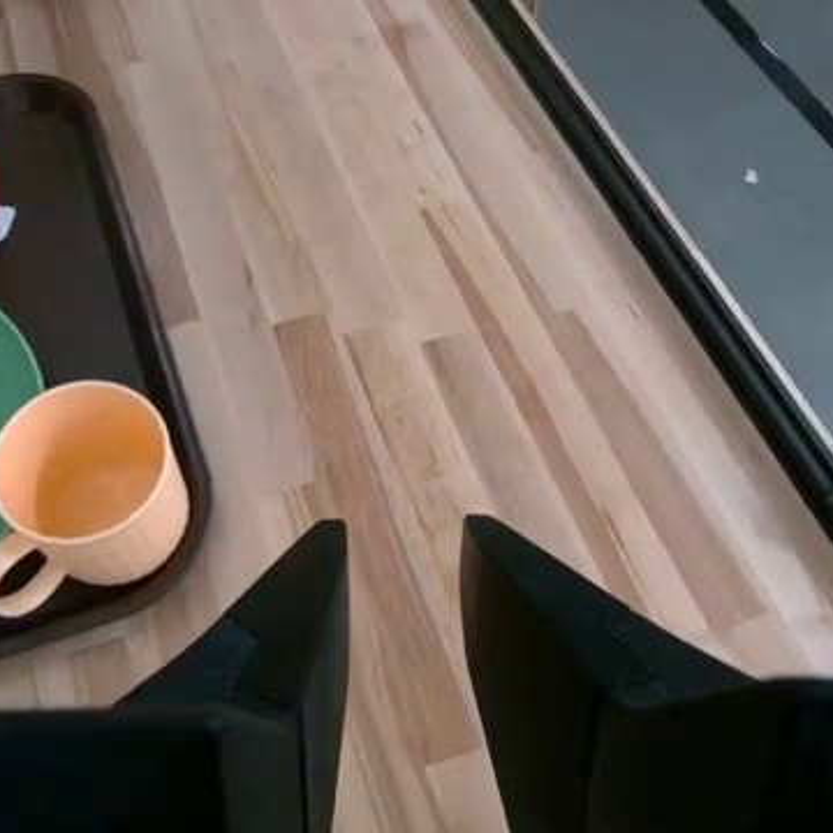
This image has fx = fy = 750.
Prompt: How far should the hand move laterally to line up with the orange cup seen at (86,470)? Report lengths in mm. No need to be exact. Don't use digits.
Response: One hundred forty-six millimetres left

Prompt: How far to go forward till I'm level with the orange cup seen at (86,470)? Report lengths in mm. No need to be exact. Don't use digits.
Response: Two hundred eighty-six millimetres

